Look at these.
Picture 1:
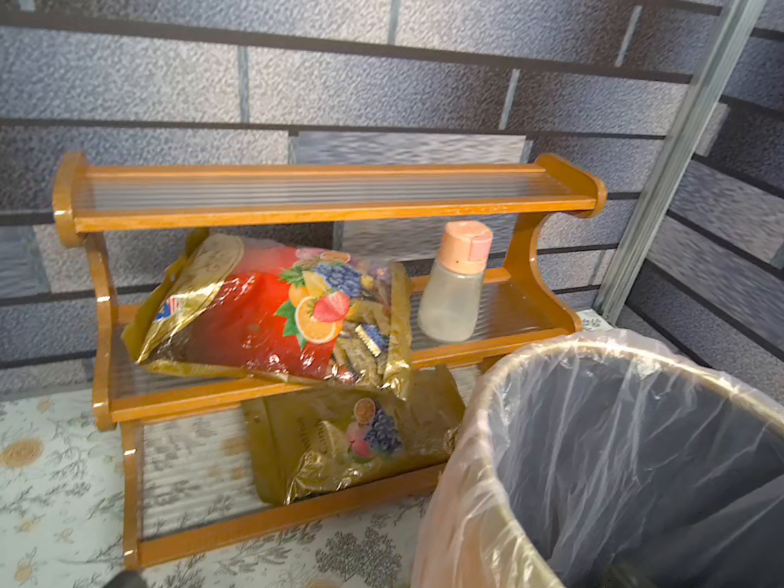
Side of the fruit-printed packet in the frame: left.
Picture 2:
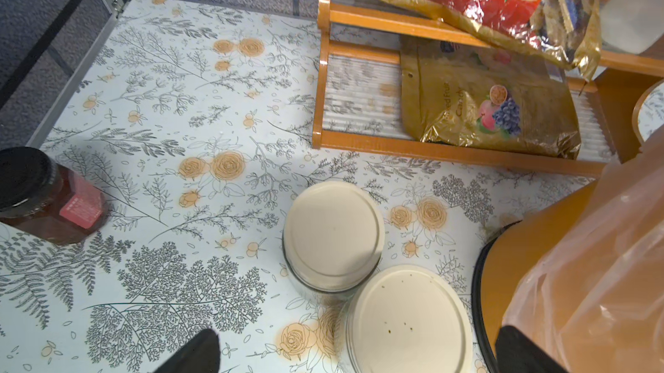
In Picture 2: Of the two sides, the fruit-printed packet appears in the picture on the right.
